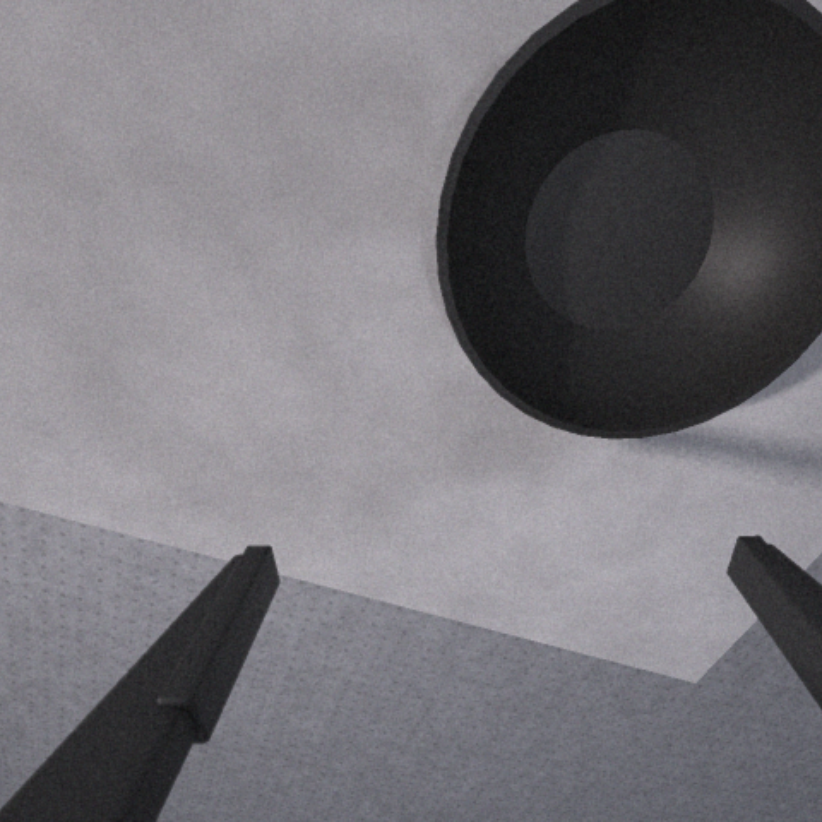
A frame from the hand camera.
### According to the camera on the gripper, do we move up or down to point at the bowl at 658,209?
up

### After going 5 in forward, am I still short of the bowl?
No

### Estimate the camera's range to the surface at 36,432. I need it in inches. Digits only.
7.5

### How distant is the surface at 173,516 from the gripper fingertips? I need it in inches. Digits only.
7.1

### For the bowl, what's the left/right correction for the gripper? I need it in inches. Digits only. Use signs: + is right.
2.2

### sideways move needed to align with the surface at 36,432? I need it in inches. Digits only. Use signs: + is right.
-7.3

